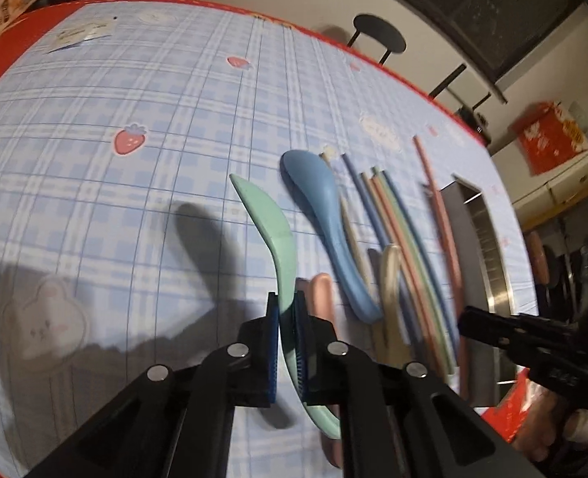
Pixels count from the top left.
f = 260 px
What is the distance between the camera and the surface at (x=181, y=149)?
The surface at (x=181, y=149) sits about 163 mm away.
am i right that the blue spoon at (x=320, y=220) is further from camera than the bench at (x=382, y=34)
No
Distance of the surface at (x=207, y=347) from the lens?
Approximately 126 mm.
is the surface at (x=207, y=254) further away than 300 mm from cam
No
The green spoon at (x=271, y=229) or the surface at (x=219, y=249), which one's closer?
Should be the green spoon at (x=271, y=229).
depth check: the surface at (x=203, y=274) vs the surface at (x=338, y=352), which is farther
The surface at (x=203, y=274) is the more distant one.
